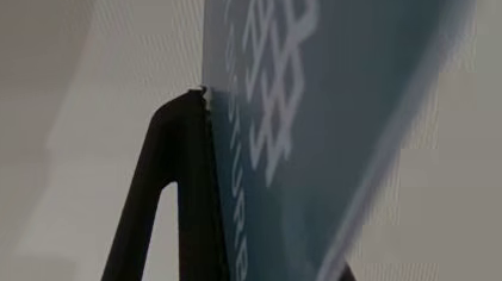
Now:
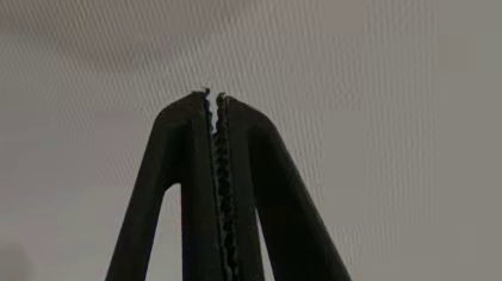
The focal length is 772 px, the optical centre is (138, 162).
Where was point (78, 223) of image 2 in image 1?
out of view
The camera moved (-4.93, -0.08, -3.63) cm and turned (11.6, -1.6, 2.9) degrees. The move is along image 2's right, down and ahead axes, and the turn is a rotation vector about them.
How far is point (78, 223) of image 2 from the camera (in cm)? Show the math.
Same point in image 1: out of view, so can't triangulate
Depth by eye ≈ 25.0 cm
